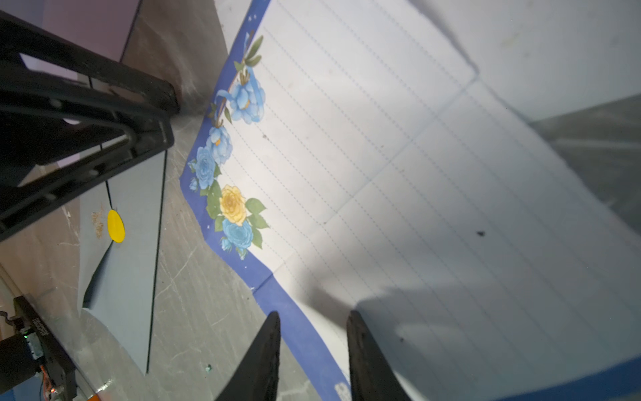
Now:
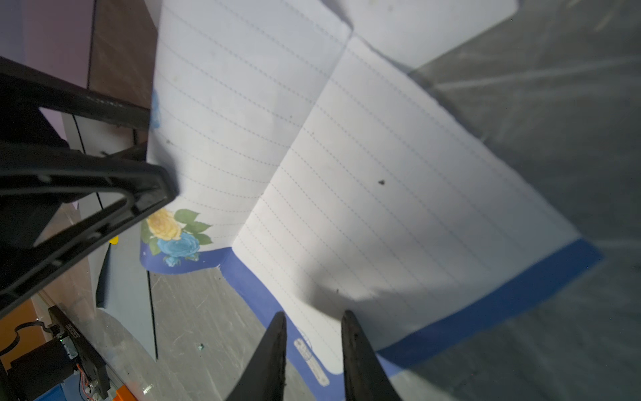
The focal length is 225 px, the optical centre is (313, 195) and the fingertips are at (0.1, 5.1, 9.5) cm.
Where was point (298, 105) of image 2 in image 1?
[396, 140]
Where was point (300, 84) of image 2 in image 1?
[404, 117]
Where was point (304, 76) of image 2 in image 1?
[412, 112]
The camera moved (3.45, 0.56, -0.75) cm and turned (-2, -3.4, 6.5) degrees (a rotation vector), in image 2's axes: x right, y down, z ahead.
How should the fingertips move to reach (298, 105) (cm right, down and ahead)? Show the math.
In image 1: (396, 140)
Lens distortion: small
Without the rotation = (396, 140) rotated by (2, 3.4, -6.5) degrees = (405, 120)
Shift in x = 405 − 298 = 107 px
Pixels from centre = 405 − 313 = 92 px
Depth = (focal length × move right − pixels from centre × move ahead) / shift = (225 × 3.45 − 92 × (-0.75)) / 107 = (776.25 − (-69)) / 107 = 845.25 / 107 = 7.9 cm
Right of the camera ≈ -0.5 cm
Down from the camera ≈ -2.9 cm
Offset = (right, down, depth) − fingertips = (-0.5, -2.9, 7.9) − (0.1, 5.1, 9.5) = (-0.6, -8.0, -1.6) cm
Between the fingers? no
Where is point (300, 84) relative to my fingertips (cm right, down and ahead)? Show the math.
In image 1: (404, 117)
Lens distortion: small
Without the rotation = (404, 117) rotated by (2, 3.4, -6.5) degrees = (411, 95)
Shift in x = 411 − 300 = 111 px
Pixels from centre = 411 − 313 = 98 px
Depth = (focal length × move right − pixels from centre × move ahead) / shift = (225 × 3.45 − 98 × (-0.75)) / 111 = (776.25 − (-73.5)) / 111 = 849.75 / 111 = 7.7 cm
Right of the camera ≈ -0.5 cm
Down from the camera ≈ -3.5 cm
Offset = (right, down, depth) − fingertips = (-0.5, -3.5, 7.7) − (0.1, 5.1, 9.5) = (-0.6, -8.6, -1.8) cm
Between the fingers? no
